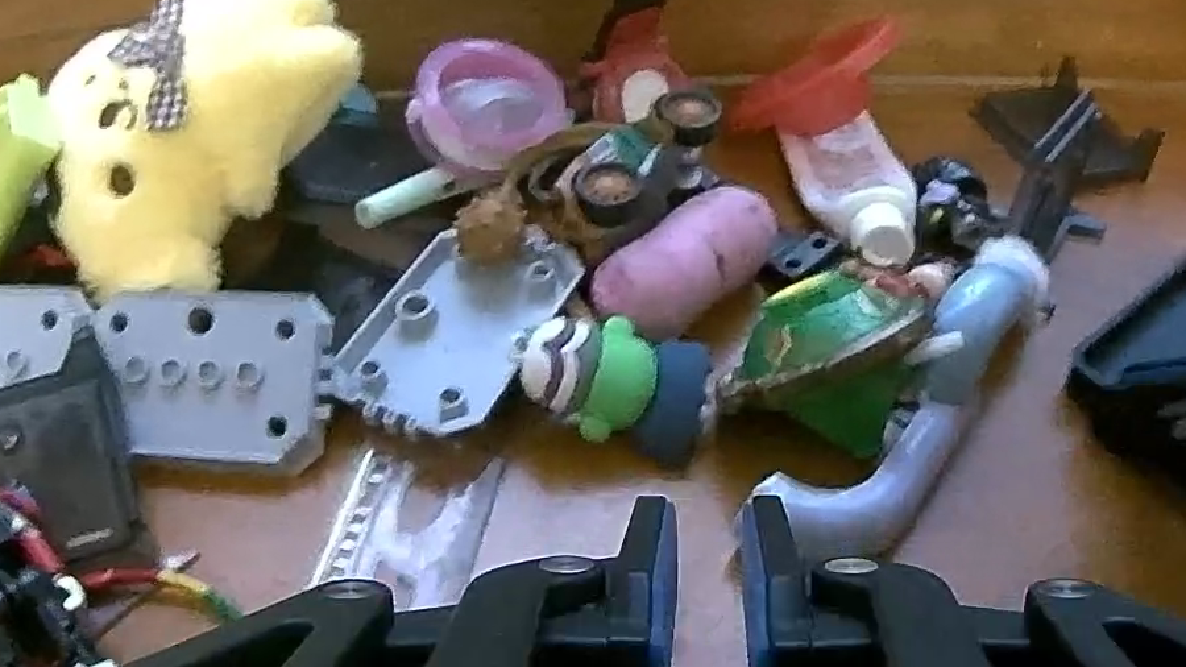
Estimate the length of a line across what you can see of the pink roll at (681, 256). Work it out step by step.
True size ≈ 2.6 cm
Edges: (658, 224), (716, 303)
Size in pixels = √((716 - 658)² + (303 - 224)²) = 98 px
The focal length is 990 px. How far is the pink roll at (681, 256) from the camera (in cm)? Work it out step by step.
Distance from the camera = focal length × true size / size in pixels = 990 × 2.6 / 98 = 26.3 cm
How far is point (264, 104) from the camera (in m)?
0.231
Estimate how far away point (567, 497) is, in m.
0.222
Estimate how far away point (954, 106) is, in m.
0.388
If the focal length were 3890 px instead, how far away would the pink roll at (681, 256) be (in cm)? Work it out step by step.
Distance from the camera = focal length × true size / size in pixels = 3890 × 2.6 / 98 = 103.2 cm
